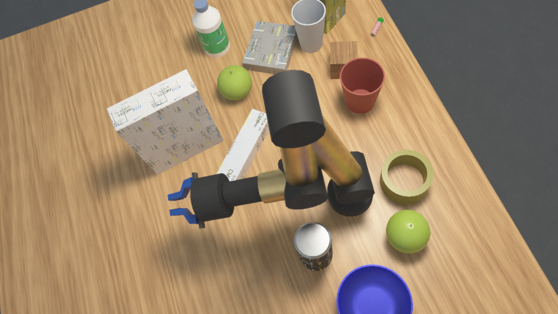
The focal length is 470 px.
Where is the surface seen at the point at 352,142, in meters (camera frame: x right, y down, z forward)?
(0.158, -0.030, 1.006)

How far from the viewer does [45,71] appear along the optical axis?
1.189 meters

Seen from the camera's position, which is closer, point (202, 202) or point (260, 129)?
point (202, 202)

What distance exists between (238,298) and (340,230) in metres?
0.240

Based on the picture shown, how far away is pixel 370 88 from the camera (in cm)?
103.3

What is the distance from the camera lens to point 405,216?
0.857 metres

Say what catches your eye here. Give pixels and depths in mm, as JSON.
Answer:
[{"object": "block", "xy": [341, 56], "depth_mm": 1028}, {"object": "cup", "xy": [311, 31], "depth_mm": 1027}, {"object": "box", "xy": [165, 123], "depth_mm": 888}, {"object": "battery", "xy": [377, 27], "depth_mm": 1104}]

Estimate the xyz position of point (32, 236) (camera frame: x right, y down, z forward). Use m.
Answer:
(-0.535, 0.172, 1.009)

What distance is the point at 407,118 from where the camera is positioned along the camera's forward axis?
3.326ft

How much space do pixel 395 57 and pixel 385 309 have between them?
56.5 cm

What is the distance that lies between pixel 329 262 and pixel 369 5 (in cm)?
64.4

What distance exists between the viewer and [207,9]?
1.022 m

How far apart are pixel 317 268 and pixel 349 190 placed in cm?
17.1

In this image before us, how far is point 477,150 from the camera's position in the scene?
5.616ft

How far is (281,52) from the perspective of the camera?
3.578 feet

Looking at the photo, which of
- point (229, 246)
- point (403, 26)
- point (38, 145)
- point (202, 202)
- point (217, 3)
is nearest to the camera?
point (202, 202)

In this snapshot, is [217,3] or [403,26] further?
[403,26]

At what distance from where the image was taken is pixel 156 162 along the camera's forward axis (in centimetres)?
98.6
